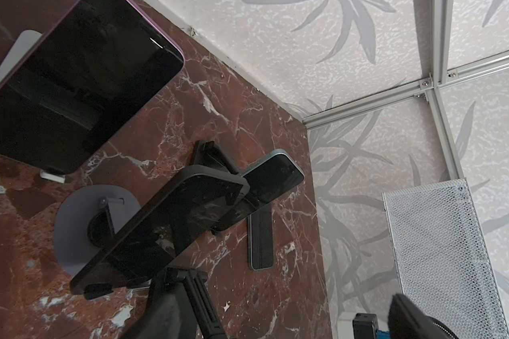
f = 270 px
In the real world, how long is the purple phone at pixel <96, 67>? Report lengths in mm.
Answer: Approx. 144 millimeters.
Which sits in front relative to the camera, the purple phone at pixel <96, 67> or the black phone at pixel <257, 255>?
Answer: The purple phone.
